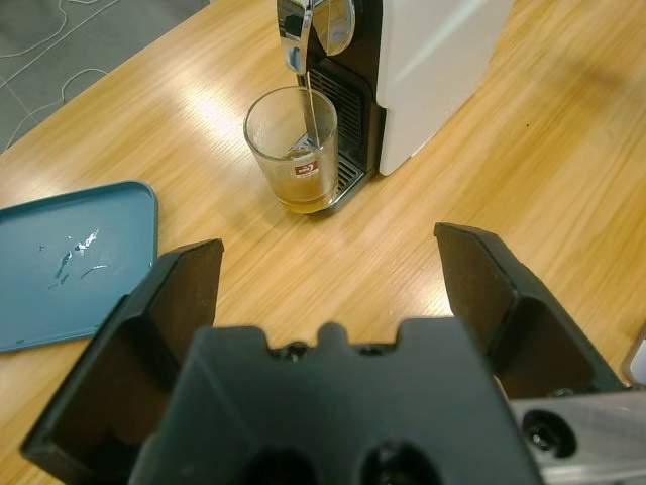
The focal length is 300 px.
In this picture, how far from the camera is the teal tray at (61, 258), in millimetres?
I'd say 321 mm.

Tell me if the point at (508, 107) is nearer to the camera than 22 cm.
no

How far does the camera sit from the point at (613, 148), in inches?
Looks like 12.8 in.

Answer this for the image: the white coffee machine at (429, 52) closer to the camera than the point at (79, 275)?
yes

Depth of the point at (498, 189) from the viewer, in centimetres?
It's about 31.7 cm away.

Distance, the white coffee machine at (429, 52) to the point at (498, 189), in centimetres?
roughly 16.4 cm

